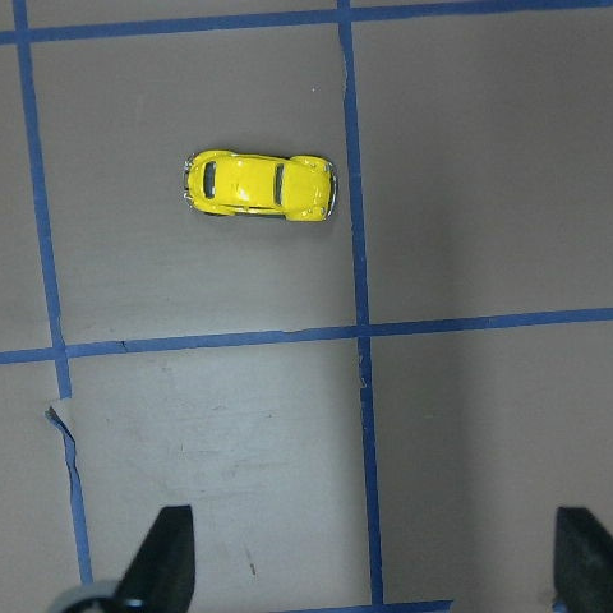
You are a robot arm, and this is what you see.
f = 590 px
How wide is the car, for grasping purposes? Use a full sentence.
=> The physical width of the car comes out to 4.3 cm.
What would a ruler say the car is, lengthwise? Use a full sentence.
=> The physical length of the car comes to roughly 11.6 cm.
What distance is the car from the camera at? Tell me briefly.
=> The camera depth at the car is 42.6 cm.
